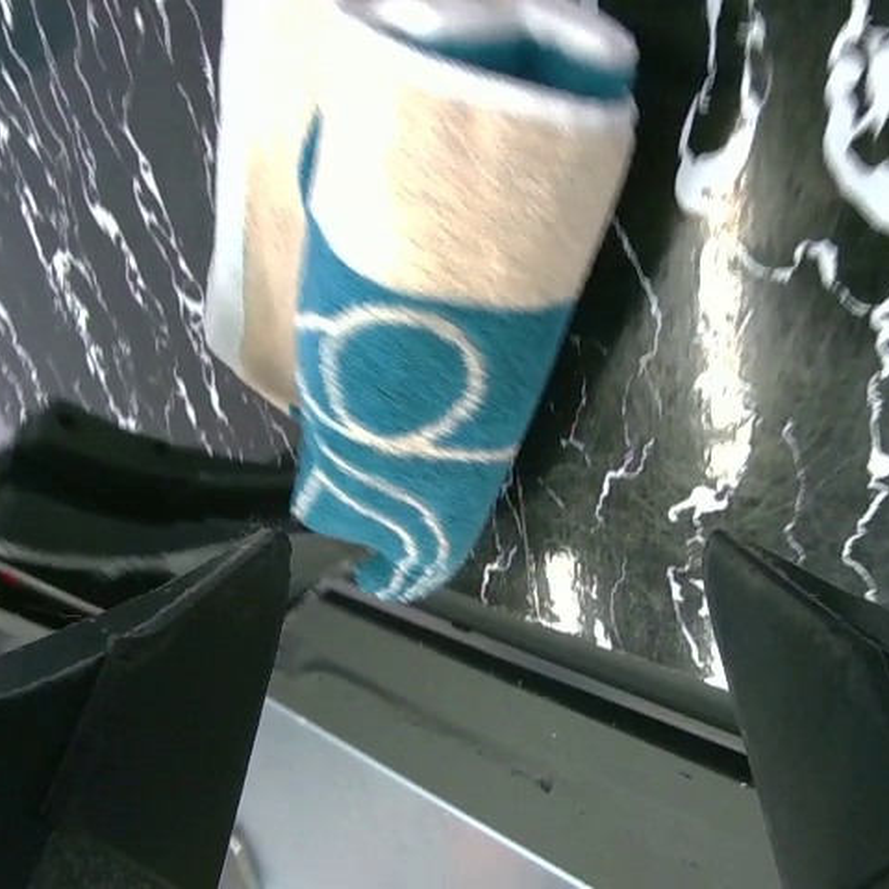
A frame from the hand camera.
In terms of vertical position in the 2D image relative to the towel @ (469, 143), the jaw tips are further down.
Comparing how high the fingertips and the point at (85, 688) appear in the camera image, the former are higher.
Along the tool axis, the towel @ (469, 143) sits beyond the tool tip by 7.1 cm.
